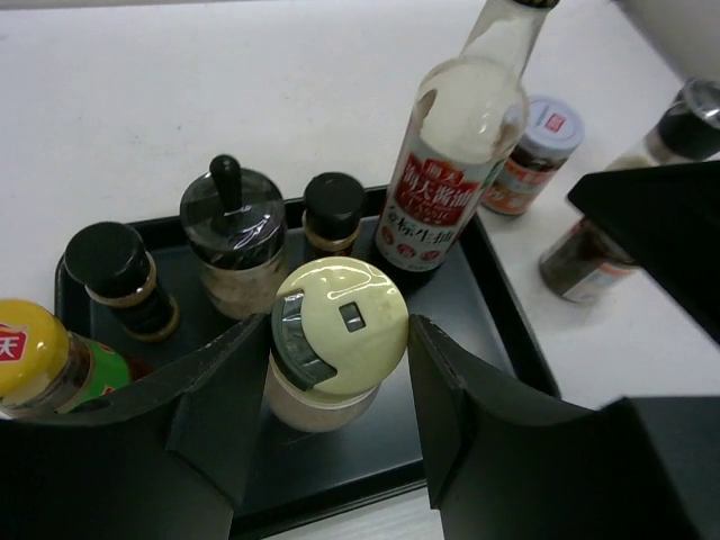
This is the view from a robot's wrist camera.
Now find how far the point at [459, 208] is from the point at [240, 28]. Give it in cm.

39.0 centimeters

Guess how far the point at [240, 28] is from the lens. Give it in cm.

50.8 centimeters

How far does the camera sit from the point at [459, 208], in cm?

27.9 centimeters

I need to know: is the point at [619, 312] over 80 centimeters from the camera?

no

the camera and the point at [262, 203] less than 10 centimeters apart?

no

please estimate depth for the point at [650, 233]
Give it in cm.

14.6 centimeters

